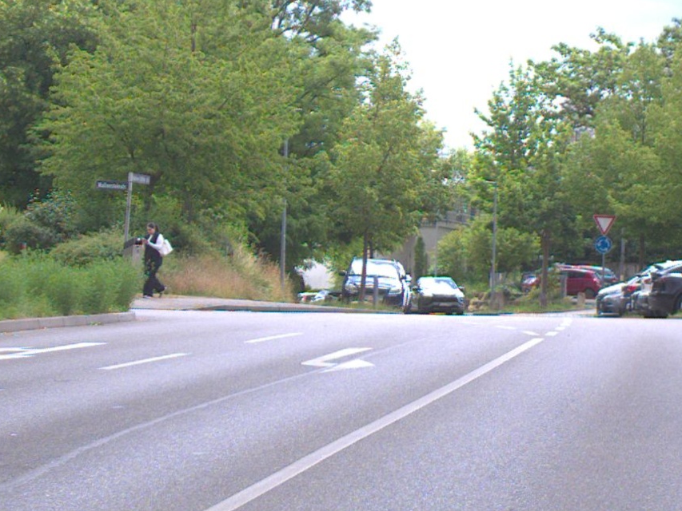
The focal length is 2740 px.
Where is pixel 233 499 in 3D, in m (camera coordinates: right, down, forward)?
(-0.50, 1.12, 12.67)

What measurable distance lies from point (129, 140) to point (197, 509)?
52.5m

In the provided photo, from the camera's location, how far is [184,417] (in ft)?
56.2

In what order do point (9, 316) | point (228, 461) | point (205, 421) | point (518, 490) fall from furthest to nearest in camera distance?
point (9, 316), point (205, 421), point (228, 461), point (518, 490)

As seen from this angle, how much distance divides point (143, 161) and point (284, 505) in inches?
2074

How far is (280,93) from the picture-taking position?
7586 centimetres

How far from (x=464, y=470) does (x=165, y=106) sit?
51942 mm

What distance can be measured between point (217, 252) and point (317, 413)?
50.9 metres

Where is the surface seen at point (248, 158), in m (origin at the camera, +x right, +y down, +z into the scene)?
(-2.26, -2.36, 66.87)

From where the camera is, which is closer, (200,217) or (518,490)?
(518,490)

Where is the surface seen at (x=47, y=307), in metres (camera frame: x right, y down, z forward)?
(-3.33, 0.59, 31.03)

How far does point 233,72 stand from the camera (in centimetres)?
6687

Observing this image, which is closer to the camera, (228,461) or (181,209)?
(228,461)

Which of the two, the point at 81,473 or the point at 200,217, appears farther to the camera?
the point at 200,217

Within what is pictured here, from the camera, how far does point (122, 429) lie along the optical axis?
637 inches

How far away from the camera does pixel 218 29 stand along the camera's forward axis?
243ft

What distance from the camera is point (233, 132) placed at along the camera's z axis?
2602 inches

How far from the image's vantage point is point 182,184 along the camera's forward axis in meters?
65.7

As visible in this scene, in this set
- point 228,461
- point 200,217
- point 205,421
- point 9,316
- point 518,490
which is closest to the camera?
point 518,490

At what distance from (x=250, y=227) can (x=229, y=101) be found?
11454mm

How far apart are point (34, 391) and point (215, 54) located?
47283 mm

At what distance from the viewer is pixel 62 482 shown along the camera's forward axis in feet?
43.5

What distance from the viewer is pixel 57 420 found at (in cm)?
1679
